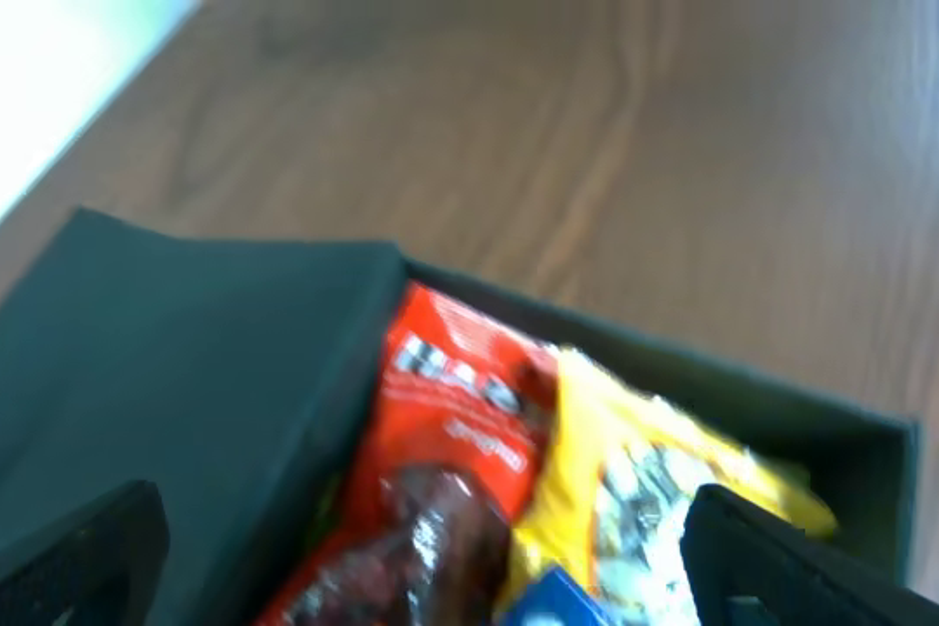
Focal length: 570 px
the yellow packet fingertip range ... 12.1 centimeters.
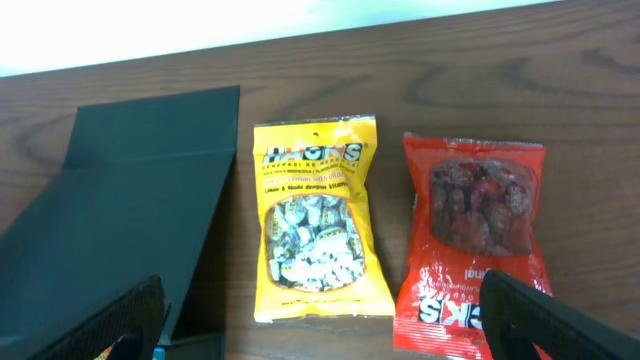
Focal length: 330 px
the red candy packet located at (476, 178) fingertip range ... 20.3 centimeters.
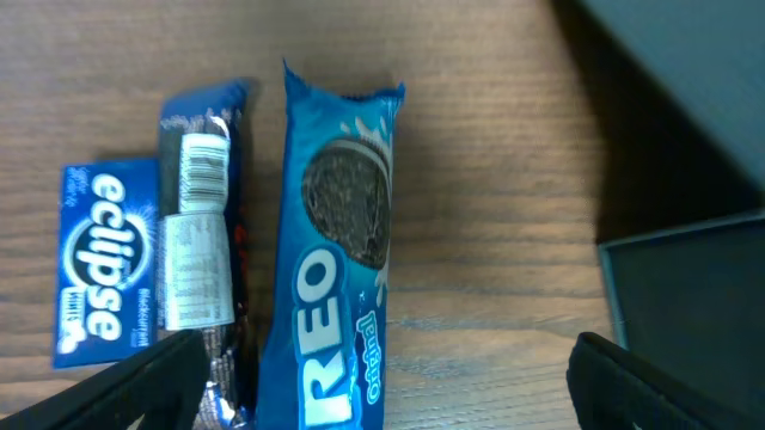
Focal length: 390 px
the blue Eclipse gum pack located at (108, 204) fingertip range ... 12.2 centimeters.
